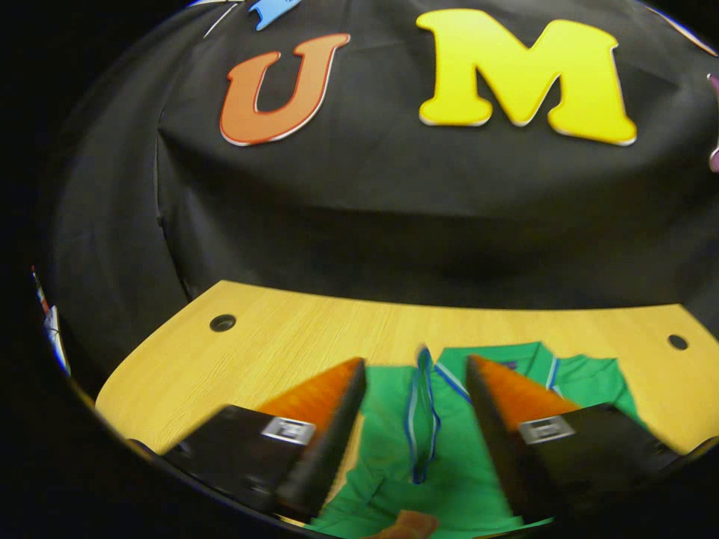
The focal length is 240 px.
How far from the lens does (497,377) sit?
103 millimetres

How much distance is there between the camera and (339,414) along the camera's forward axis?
8.5 centimetres

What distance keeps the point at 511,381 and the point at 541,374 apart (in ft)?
0.847

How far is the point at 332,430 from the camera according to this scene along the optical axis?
0.073 metres

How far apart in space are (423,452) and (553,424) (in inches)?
8.33

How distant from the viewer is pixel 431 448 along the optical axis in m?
0.187

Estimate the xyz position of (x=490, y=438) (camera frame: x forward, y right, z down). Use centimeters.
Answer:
(6.8, 5.3, 8.5)

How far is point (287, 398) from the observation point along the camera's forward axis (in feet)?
0.321

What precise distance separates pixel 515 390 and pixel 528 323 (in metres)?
0.333

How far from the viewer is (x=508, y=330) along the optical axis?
0.326m

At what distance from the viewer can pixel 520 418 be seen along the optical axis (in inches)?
2.50

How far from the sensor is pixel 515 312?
36.4cm

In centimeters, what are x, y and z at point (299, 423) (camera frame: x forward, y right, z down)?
(7.1, -2.5, 6.5)

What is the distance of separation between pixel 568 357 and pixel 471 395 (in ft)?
1.013

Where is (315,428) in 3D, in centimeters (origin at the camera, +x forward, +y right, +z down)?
(7.3, -2.0, 6.9)

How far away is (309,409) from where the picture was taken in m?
0.089
